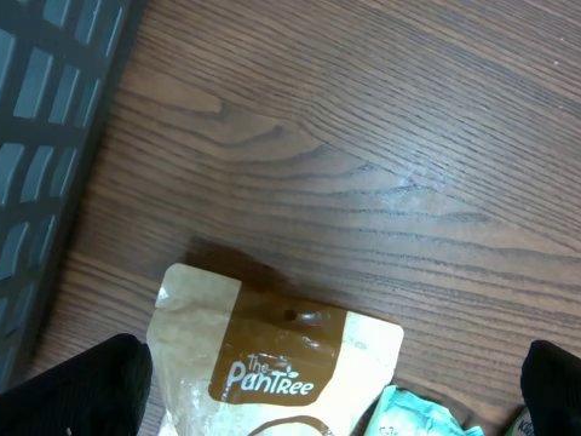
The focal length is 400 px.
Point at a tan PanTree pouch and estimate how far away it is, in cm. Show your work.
Location: (275, 362)
Edges: (148, 343), (370, 404)
Apparent size = √((370 − 148)² + (404 − 343)²) = 230 px
Actual size ≈ 14.1 cm
Depth = focal length × actual size ÷ apparent size = 400 × 14.1 ÷ 230 = 24.5 cm
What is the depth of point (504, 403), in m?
0.275
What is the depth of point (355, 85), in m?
0.246
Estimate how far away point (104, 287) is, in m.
0.249
